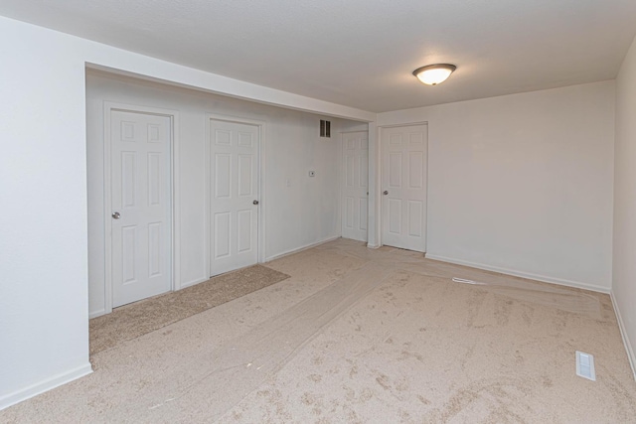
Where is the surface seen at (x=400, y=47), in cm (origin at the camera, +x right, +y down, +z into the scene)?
(59, -118, 238)

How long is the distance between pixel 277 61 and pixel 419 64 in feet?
3.83

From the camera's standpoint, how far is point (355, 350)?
2.49 meters

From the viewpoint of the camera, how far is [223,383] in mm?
2111

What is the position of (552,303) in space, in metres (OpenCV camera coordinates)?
(2.33, 0.91, 3.33)

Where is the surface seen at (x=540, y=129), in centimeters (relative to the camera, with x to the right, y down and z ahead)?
(257, -95, 387)

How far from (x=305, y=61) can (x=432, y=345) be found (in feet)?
8.01

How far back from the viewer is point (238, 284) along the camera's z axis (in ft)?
12.7

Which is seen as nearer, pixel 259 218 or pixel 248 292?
pixel 248 292

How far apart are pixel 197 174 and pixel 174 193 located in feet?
1.14

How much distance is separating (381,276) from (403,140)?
232cm

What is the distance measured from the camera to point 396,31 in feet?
6.92

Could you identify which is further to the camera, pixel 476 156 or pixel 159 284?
pixel 476 156

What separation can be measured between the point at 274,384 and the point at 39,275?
159 centimetres

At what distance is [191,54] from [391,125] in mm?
3494

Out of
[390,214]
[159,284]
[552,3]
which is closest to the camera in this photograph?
[552,3]

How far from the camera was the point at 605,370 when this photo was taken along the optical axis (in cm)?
223

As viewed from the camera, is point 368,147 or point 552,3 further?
point 368,147

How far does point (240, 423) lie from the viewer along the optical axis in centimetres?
178

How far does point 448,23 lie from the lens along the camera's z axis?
78.9 inches

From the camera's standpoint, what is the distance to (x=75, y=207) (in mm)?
2166

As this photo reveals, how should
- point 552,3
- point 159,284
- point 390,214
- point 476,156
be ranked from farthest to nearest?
point 390,214 → point 476,156 → point 159,284 → point 552,3

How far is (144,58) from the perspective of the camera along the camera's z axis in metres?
2.51
